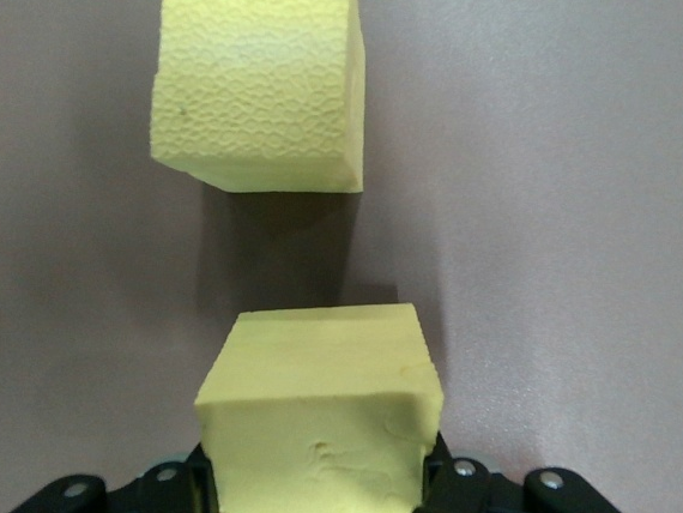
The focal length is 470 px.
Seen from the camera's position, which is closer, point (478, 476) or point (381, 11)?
point (478, 476)

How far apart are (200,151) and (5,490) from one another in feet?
0.585

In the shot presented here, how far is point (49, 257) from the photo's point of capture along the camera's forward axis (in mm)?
206

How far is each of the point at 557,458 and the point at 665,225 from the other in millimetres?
103

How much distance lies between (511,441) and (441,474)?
88mm

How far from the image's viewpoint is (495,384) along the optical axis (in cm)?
18.5

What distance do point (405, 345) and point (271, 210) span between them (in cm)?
9.2

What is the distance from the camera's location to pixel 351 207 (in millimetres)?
194

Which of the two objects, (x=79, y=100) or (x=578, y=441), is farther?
(x=79, y=100)

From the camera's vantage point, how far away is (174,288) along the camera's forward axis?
0.200 meters

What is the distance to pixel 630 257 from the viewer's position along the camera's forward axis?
7.15 inches

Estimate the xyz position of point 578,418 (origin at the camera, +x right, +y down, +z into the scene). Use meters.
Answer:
(0.095, 0.065, 0.182)

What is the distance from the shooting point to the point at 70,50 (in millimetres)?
209

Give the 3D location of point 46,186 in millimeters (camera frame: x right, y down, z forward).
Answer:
(-130, -31, 208)

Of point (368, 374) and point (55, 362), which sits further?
point (55, 362)

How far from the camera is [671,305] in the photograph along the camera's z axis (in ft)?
0.588

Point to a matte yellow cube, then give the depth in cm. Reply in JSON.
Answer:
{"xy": [320, 427], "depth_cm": 11.3}

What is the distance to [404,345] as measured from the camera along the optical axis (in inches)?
5.24
